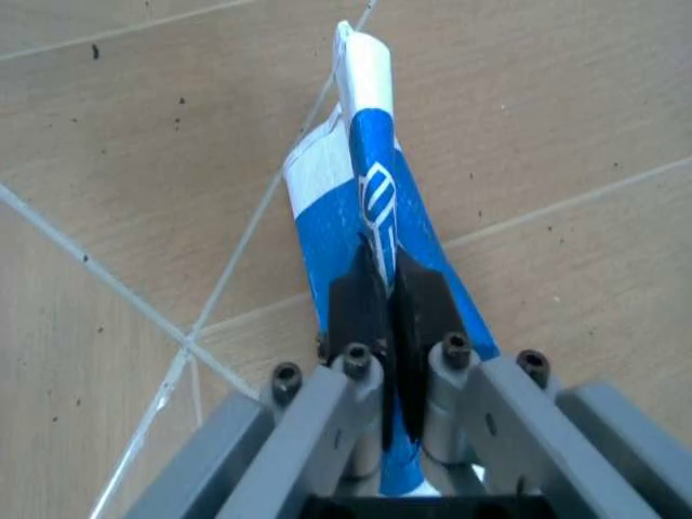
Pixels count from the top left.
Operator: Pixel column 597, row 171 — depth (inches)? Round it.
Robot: 7 inches
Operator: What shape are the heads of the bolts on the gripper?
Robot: Round, with a recessed socket
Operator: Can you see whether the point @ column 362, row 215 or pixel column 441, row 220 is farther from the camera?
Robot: Pixel column 441, row 220
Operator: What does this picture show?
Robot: A robotic gripper with grey arms and black fingertips is pinching a crumpled blue and white item above a wood-look floor marked with pale lines.
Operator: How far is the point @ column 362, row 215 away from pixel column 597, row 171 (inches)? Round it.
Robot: 6 inches
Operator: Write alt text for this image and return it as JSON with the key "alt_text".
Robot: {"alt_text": "View down a grey and black gripper holding a folded blue and white wrapper over a light brown floor with white lines."}
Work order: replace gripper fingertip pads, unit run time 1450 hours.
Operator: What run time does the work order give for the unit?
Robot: 1450 hours
